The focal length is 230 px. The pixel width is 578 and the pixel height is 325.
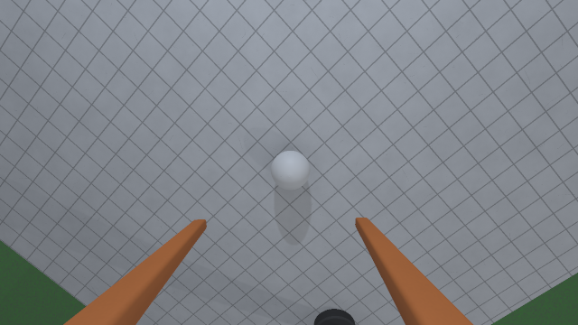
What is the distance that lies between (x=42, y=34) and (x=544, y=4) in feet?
2.651

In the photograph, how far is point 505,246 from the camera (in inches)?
17.14

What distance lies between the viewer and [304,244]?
455mm

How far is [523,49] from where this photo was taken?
35.8 cm

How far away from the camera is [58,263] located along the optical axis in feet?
1.626

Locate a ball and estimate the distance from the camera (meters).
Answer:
[290,170], 0.354 meters

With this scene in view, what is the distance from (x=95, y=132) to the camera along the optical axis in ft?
1.391

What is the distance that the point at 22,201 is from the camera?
0.465 metres

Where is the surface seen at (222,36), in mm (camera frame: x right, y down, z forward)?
(-110, -208, 376)

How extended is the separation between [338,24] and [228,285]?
21.33 inches

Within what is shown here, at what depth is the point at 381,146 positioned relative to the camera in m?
0.404

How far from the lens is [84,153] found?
1.425 feet

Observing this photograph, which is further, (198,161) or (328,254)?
(328,254)

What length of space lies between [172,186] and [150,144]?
0.088m

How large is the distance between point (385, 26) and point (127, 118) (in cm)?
47.0

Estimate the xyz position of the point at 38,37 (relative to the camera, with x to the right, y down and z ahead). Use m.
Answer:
(-0.430, -0.215, 0.390)

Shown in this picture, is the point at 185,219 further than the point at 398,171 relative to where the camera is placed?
Yes

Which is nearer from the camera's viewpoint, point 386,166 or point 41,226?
point 386,166
